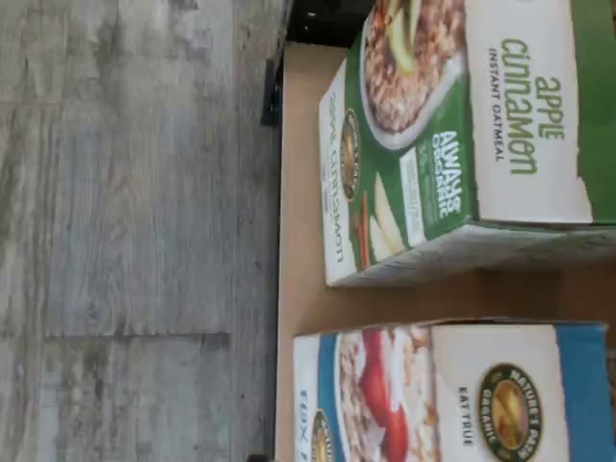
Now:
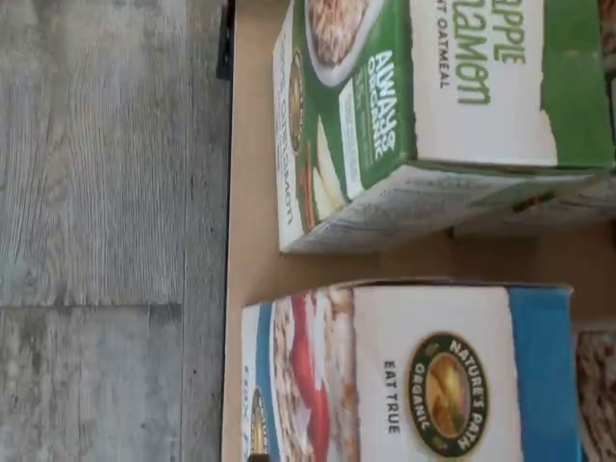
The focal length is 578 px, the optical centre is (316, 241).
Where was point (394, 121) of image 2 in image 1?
[459, 189]
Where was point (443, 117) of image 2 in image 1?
[499, 185]
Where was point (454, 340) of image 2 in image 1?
[514, 369]
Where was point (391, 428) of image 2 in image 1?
[465, 442]
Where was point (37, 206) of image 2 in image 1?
[99, 243]
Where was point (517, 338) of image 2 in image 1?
[565, 367]
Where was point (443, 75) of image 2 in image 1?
[498, 151]
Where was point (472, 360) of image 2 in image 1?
[528, 386]
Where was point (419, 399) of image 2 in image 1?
[487, 418]
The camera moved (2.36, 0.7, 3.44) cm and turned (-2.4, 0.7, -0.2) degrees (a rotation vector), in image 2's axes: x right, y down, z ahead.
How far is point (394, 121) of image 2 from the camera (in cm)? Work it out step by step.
Match in image 1: (459, 189)
Lens distortion: small
Without the rotation = (459, 189) rotated by (2.4, -0.7, 0.2) degrees = (452, 165)
Disparity in x = 452 − 394 = 58 px
Pixels from centre = 452 − 316 = 136 px
Depth = (focal length × move right − pixels from centre × move ahead) / disparity = (578 × 2.36 − 136 × 3.44) / 58 = (1364.08 − 467.84) / 58 = 896.24 / 58 = 15.5 cm
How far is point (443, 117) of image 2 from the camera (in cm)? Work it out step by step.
Match in image 1: (499, 185)
Lens distortion: small
Without the rotation = (499, 185) rotated by (2.4, -0.7, 0.2) degrees = (492, 161)
Disparity in x = 492 − 443 = 49 px
Pixels from centre = 492 − 316 = 176 px
Depth = (focal length × move right − pixels from centre × move ahead) / disparity = (578 × 2.36 − 176 × 3.44) / 49 = (1364.08 − 605.44) / 49 = 758.64 / 49 = 15.5 cm
